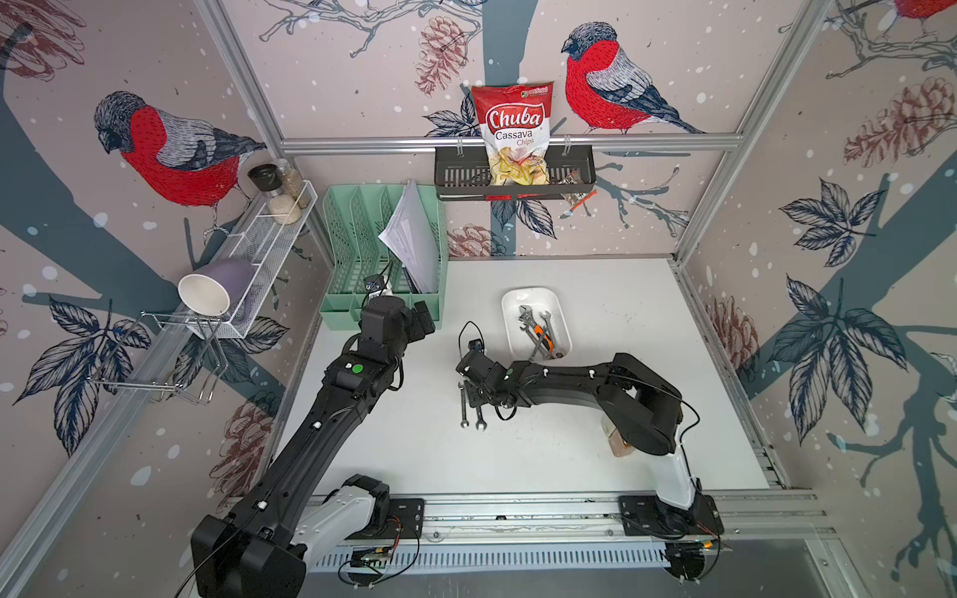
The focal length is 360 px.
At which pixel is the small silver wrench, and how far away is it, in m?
(464, 423), 0.877 m
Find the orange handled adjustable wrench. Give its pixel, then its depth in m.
(526, 315), 1.070 m
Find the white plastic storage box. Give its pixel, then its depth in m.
(538, 327), 1.039 m
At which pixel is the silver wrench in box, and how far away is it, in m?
(538, 342), 1.014 m
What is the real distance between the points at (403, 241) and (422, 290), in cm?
17.6
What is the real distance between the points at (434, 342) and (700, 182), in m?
0.937
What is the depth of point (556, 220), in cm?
119.9
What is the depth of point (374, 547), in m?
0.726
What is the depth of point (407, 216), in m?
0.947
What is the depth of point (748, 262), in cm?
94.6
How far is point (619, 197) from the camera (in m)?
1.140
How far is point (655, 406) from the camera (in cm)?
50.9
